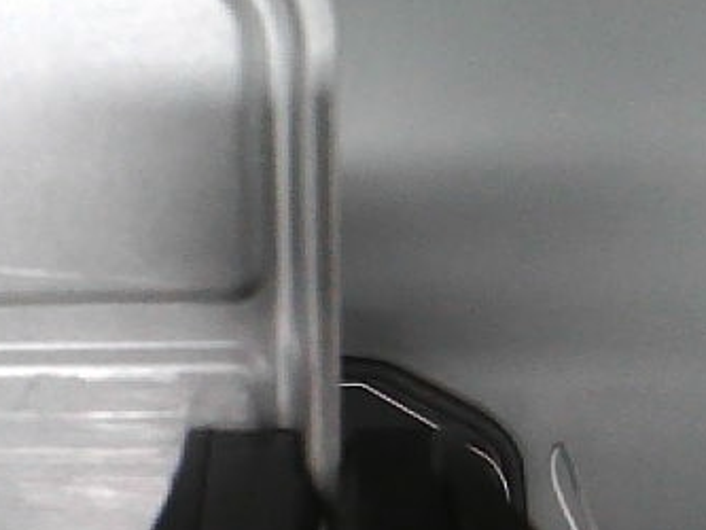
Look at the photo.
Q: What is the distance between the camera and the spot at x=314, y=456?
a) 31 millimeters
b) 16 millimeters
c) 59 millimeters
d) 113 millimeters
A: d
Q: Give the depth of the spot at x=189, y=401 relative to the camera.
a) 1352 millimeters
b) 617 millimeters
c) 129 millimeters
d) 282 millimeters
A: c
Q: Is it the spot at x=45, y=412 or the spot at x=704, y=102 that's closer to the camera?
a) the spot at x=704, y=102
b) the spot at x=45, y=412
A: b
